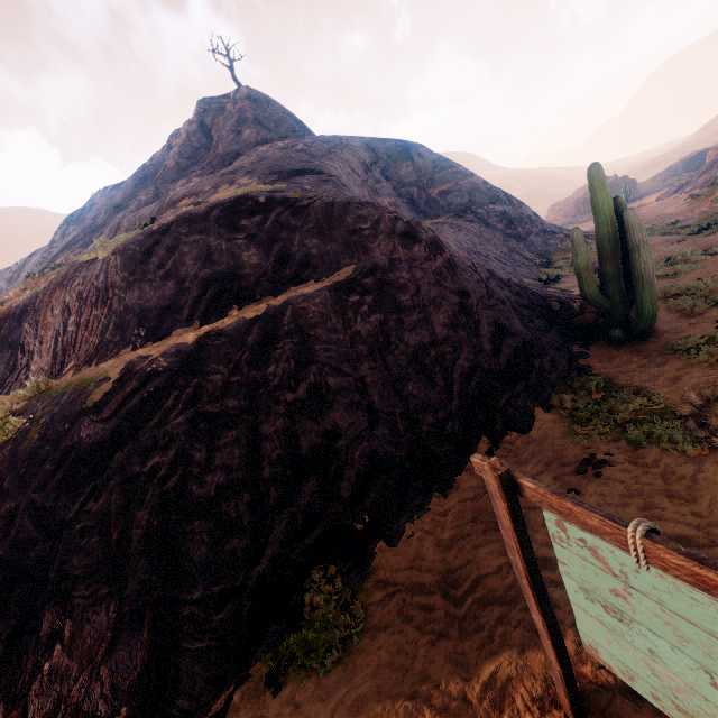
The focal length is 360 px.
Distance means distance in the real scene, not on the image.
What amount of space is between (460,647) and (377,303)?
17.9ft

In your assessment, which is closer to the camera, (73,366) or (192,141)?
(73,366)

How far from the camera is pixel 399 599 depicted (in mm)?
4199

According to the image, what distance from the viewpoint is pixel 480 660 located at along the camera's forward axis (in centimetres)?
333

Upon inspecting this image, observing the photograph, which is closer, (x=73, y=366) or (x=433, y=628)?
(x=433, y=628)

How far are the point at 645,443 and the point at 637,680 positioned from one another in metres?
3.87

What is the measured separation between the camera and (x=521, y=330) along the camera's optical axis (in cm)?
825

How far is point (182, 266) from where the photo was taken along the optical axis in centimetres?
870

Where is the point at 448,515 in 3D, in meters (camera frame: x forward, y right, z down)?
(5.12, 1.27, 2.23)

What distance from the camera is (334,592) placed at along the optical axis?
446 centimetres

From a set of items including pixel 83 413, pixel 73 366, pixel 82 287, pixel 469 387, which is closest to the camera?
pixel 83 413

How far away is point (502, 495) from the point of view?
2326 mm

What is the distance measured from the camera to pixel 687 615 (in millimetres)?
1584

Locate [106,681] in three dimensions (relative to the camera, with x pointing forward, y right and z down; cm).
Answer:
(372, -262, 334)

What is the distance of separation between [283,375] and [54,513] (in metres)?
3.50

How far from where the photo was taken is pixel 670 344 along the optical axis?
25.0 feet

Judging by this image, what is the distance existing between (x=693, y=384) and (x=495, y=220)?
19026 mm

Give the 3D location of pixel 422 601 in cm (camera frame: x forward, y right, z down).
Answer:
(403, 71, 272)

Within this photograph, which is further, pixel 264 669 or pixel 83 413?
pixel 83 413

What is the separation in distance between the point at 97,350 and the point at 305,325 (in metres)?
5.07

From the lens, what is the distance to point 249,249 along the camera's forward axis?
28.7 feet

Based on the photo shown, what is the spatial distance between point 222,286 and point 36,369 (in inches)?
236

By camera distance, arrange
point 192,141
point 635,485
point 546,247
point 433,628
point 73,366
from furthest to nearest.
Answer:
1. point 192,141
2. point 546,247
3. point 73,366
4. point 635,485
5. point 433,628
